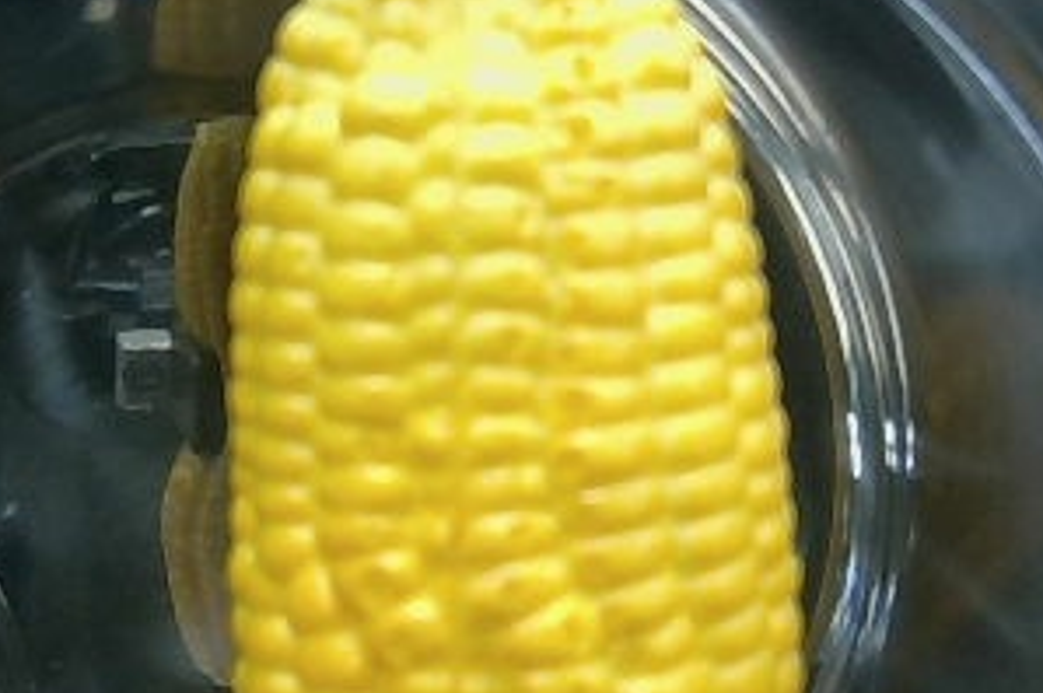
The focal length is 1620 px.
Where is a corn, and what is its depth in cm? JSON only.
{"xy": [516, 568], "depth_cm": 11.4}
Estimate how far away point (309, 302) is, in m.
0.117
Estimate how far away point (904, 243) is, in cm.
20.7
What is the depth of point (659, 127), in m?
0.115
